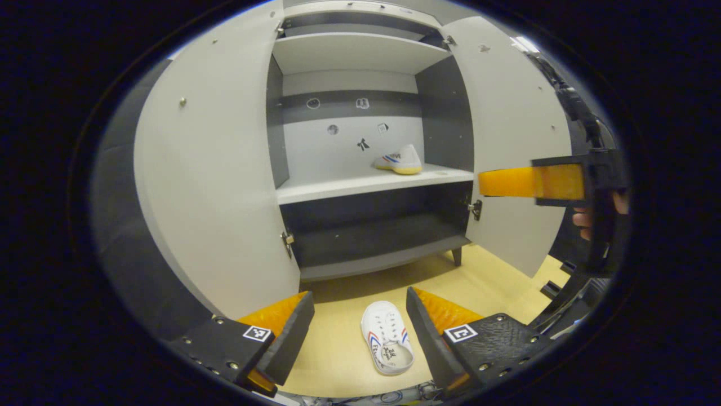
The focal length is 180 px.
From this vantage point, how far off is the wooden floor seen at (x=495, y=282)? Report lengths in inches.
14
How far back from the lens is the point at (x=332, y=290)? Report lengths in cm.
44
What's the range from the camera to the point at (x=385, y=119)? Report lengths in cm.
54
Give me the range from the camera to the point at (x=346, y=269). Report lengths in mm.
366
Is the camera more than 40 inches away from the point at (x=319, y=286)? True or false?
false
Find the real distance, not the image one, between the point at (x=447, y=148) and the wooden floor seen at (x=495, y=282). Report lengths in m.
0.48
